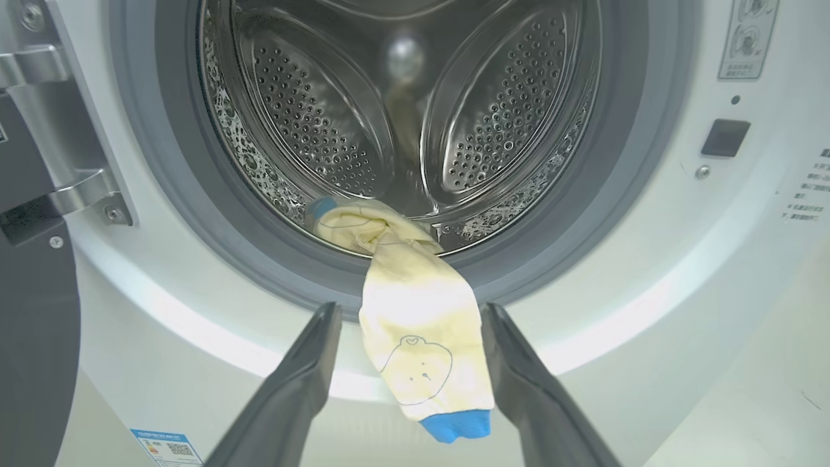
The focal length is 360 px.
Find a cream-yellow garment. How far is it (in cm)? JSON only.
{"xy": [418, 311], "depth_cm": 28.5}
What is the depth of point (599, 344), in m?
0.293
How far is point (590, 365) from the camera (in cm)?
30.1
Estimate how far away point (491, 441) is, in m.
0.376
